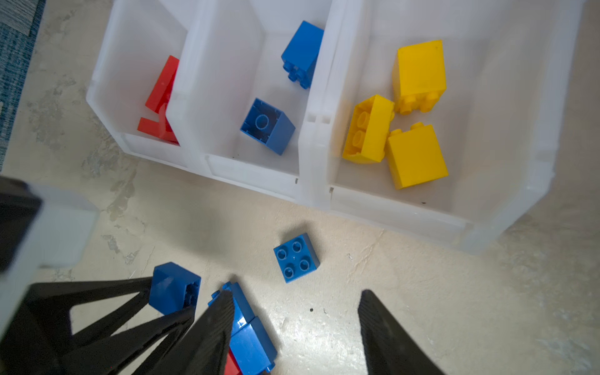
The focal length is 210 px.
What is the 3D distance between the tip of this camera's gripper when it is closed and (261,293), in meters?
0.146

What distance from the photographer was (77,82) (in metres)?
0.358

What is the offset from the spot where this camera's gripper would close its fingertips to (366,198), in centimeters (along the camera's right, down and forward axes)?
(5.3, -4.0, 6.5)

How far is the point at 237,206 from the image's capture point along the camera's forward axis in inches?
9.59

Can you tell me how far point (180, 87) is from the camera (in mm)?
179

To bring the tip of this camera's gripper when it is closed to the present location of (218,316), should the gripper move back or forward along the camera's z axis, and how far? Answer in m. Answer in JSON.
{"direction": "back", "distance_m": 0.017}

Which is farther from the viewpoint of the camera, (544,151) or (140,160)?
(140,160)

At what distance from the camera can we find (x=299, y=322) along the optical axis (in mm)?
208

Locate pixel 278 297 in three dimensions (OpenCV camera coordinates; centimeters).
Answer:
(-1.9, 10.9, 21.8)

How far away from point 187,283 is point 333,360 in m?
0.148

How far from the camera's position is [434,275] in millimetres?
180

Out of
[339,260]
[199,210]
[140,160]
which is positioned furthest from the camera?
[140,160]

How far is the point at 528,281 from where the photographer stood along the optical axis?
0.162 meters

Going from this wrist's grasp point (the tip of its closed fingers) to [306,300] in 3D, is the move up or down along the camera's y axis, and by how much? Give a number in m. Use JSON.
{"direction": "down", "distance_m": 0.057}

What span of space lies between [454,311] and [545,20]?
19.1cm

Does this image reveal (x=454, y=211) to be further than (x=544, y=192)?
Yes

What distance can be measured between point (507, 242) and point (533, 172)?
0.093 meters

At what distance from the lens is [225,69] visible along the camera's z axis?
0.673 feet

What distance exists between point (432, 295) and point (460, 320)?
0.98 inches

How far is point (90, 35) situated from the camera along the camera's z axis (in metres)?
0.362

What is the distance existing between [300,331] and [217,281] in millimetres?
103

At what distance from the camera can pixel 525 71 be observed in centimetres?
12.3

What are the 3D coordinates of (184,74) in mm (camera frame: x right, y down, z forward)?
(-96, -88, 180)

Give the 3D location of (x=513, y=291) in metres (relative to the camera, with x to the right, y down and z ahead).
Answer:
(0.169, 0.078, 0.164)

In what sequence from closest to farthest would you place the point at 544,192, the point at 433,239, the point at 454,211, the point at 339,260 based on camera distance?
the point at 544,192 → the point at 433,239 → the point at 454,211 → the point at 339,260

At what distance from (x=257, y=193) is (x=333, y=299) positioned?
0.127 meters
